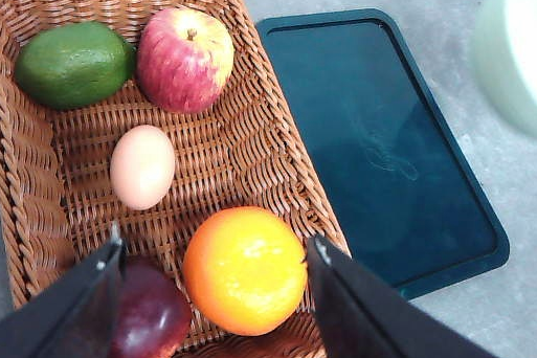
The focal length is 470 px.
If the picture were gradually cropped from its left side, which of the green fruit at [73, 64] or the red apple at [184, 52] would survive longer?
the red apple
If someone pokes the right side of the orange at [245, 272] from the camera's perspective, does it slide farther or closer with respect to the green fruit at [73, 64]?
closer
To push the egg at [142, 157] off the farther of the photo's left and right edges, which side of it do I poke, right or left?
left
